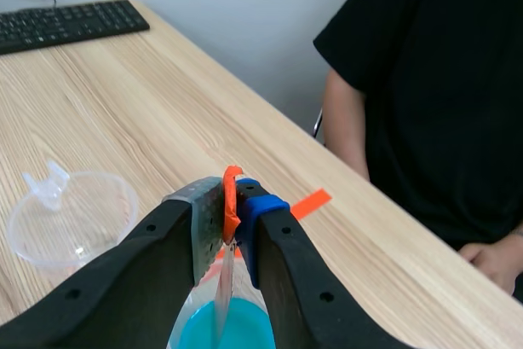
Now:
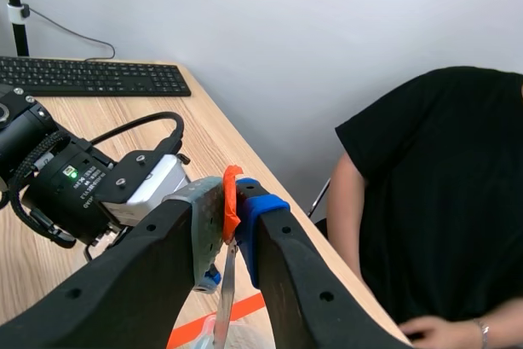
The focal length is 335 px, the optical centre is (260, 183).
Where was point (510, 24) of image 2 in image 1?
out of view
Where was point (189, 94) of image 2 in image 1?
[147, 27]
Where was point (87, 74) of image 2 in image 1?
[21, 25]
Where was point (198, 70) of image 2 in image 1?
[153, 0]
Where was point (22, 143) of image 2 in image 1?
out of view
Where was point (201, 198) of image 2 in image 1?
on the gripper
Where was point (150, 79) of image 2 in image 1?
[98, 19]
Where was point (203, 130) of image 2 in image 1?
[169, 63]
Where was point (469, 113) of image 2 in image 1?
out of view
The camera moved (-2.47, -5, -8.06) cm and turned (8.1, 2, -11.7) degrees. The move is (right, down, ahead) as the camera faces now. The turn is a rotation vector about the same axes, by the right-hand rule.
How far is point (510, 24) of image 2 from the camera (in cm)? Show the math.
In image 1: out of view, so can't triangulate
Estimated depth ≈ 71.9 cm
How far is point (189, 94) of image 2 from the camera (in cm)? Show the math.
In image 1: (147, 27)
Lens distortion: small
Without the rotation = (147, 27) rotated by (-8.1, -2, 11.7) degrees = (169, 60)
Parallax in y = 60 - 94 = -34 px
Pixels from centre = 60 - 183 = -123 px
Depth = (focal length × move down - pixels from centre × move ahead) / parallax = (335 × (-5) - (-123) × (-8.06)) / (-34) = (-1675 - 991.38) / (-34) = -2666.38 / (-34) = 78.4 cm
